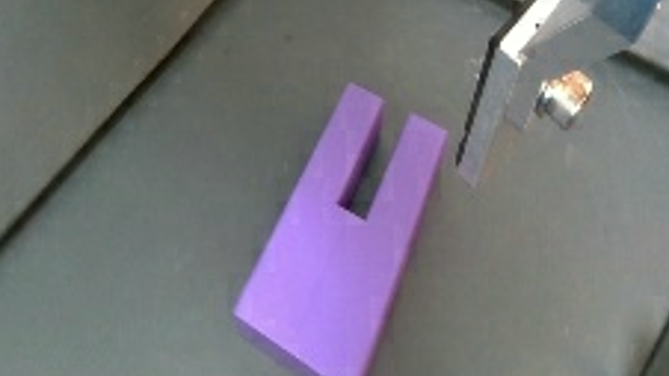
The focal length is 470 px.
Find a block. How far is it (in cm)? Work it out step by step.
Location: (318, 297)
Edges: (285, 213), (401, 271)
Apparent size = √((401 - 285)² + (271 - 213)²) = 130 px
Actual size ≈ 5.1 cm
Distance from the camera = focal length · actual size / apparent size = 470 · 5.1 / 130 = 18.4 cm
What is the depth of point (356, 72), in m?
0.261
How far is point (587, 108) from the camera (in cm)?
25.0
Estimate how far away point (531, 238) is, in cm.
21.3
